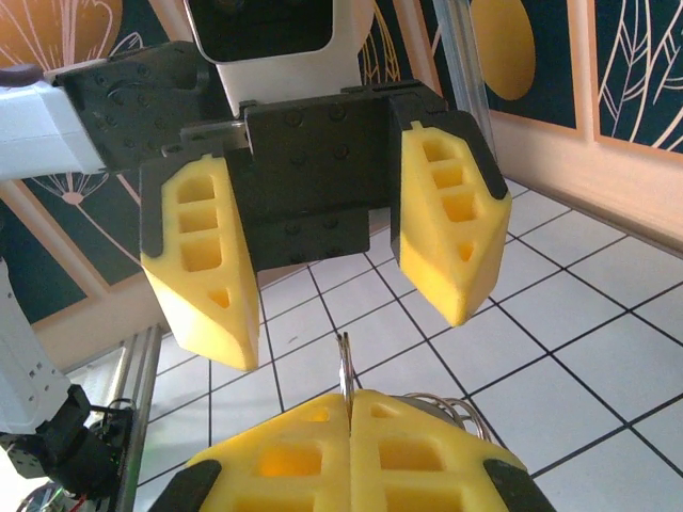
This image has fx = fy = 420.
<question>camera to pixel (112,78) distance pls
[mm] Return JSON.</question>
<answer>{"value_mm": 212}</answer>
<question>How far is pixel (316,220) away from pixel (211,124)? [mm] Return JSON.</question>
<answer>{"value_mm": 54}</answer>
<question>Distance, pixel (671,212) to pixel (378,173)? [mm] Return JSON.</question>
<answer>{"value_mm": 507}</answer>
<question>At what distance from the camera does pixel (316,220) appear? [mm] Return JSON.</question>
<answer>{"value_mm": 173}</answer>
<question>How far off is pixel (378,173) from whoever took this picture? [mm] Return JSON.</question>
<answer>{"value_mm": 168}</answer>
